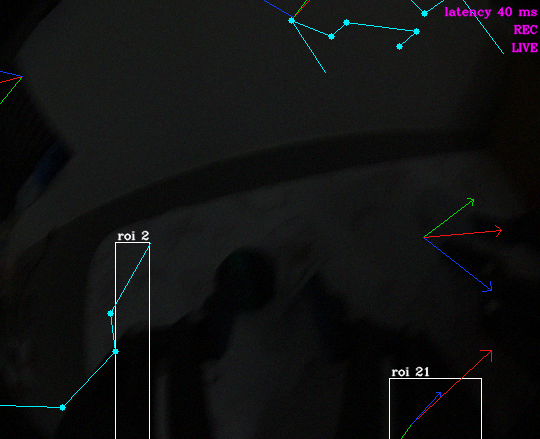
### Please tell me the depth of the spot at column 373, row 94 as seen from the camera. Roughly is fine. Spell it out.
Fifteen centimetres

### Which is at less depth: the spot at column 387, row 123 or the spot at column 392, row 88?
The spot at column 392, row 88

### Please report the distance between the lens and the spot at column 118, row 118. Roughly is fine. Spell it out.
Thirteen centimetres

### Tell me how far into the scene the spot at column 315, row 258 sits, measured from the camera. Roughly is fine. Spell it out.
Fourteen centimetres

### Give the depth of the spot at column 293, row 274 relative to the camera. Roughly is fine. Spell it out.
Thirteen centimetres

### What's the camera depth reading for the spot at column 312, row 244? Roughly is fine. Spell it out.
Fourteen centimetres

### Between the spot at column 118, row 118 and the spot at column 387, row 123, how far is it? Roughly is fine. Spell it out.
Twenty-seven centimetres

